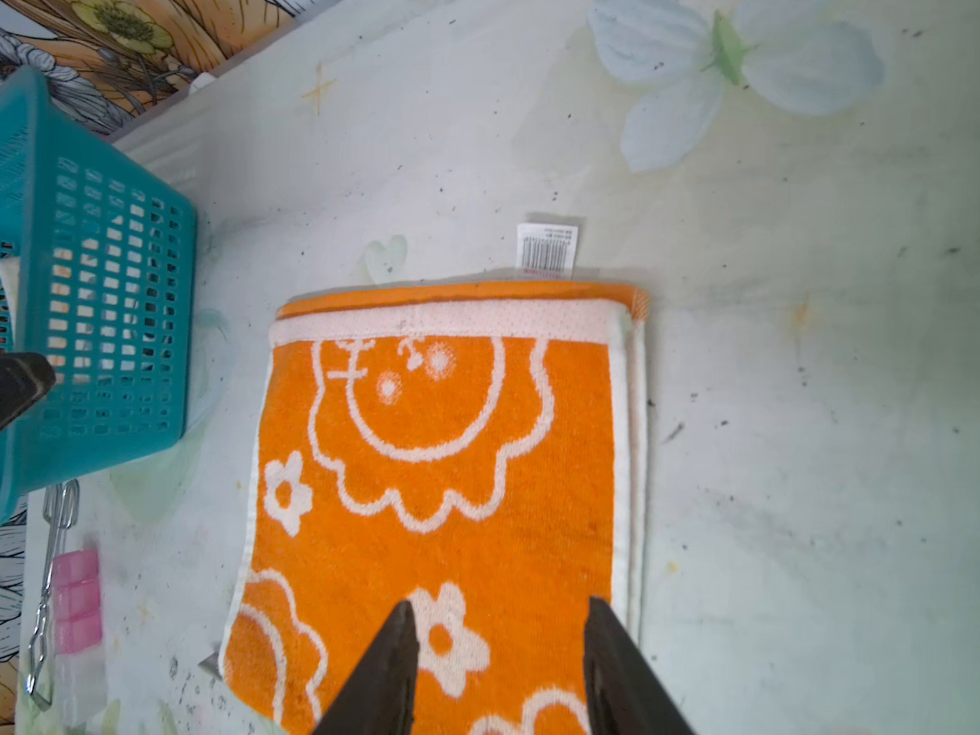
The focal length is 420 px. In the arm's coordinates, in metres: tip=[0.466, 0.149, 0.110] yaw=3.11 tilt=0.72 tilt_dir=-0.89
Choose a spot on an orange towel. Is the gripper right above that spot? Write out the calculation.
Orange towel: pixel (450, 449)
Going straight down, the gripper lands at: (607, 521)
Gap right in the picture ≈ -0.080 m
Gap up in the picture ≈ 0.024 m
Picture right, in the arm's axes = (cos(yaw), sin(yaw)) = (cos(3.11), sin(3.11)) = (-1.000, 0.032)
Picture up, in the arm's axes = (-sin(yaw), cos(yaw)) = (-0.032, -1.000)
Move = gap right * picture right + gap up * picture up = -0.080 * (-1.000, 0.032) + 0.024 * (-0.032, -1.000) = (0.079, -0.027) m
New position = tip + move = (0.466, 0.149) + (0.079, -0.027) = (0.545, 0.122) m
Length of the move = sqrt(0.079^2 + (-0.027)^2) = 0.083 m
Lined up (within 0.02 m)? 0.083 >= 0.02, so no
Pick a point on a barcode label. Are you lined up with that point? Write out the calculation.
Barcode label: pixel (546, 244)
Going straight down, the gripper lands at: (607, 521)
Gap right in the picture ≈ -0.028 m
Gap up in the picture ≈ 0.117 m
Picture right, in the arm's axes = (cos(yaw), sin(yaw)) = (cos(3.11), sin(3.11)) = (-1.000, 0.032)
Picture up, in the arm's axes = (-sin(yaw), cos(yaw)) = (-0.032, -1.000)
Move = gap right * picture right + gap up * picture up = -0.028 * (-1.000, 0.032) + 0.117 * (-0.032, -1.000) = (0.024, -0.118) m
New position = tip + move = (0.466, 0.149) + (0.024, -0.118) = (0.490, 0.031) m
Length of the move = sqrt(0.024^2 + (-0.118)^2) = 0.120 m
Lined up (within 0.02 m)? 0.120 >= 0.02, so no
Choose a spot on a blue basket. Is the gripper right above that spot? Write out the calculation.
Blue basket: pixel (25, 186)
Going straight down, the gripper lands at: (607, 521)
Gap right in the picture ≈ -0.308 m
Gap up in the picture ≈ 0.166 m
Picture right, in the arm's axes = (cos(yaw), sin(yaw)) = (cos(3.11), sin(3.11)) = (-1.000, 0.032)
Picture up, in the arm's axes = (-sin(yaw), cos(yaw)) = (-0.032, -1.000)
Move = gap right * picture right + gap up * picture up = -0.308 * (-1.000, 0.032) + 0.166 * (-0.032, -1.000) = (0.303, -0.176) m
New position = tip + move = (0.466, 0.149) + (0.303, -0.176) = (0.769, -0.027) m
Length of the move = sqrt(0.303^2 + (-0.176)^2) = 0.350 m
Lined up (within 0.02 m)? 0.350 >= 0.02, so no
